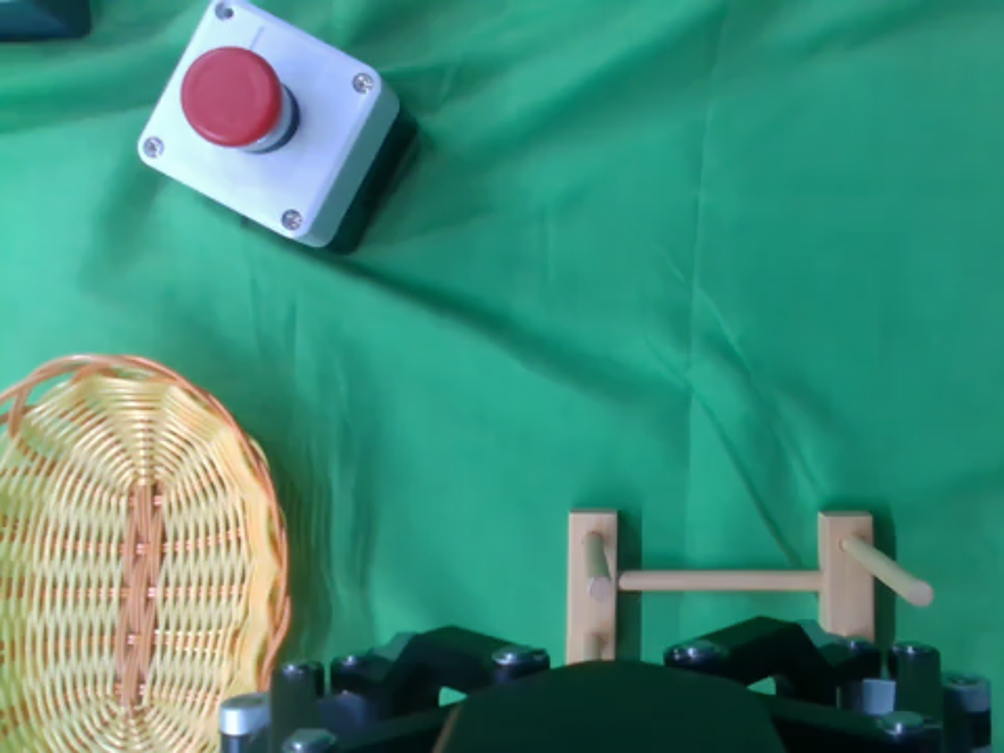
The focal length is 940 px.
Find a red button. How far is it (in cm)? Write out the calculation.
Pixel: (233, 86)
Edges: (183, 98), (281, 98)
Size in the image = 281 − 183 = 98 px
Real size ≈ 3.4 cm
Depth = focal length × real size / size in the image = 940 × 3.4 / 98 = 32.6 cm
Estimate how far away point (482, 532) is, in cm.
42.3
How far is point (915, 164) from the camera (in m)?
0.427
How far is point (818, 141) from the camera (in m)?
0.426
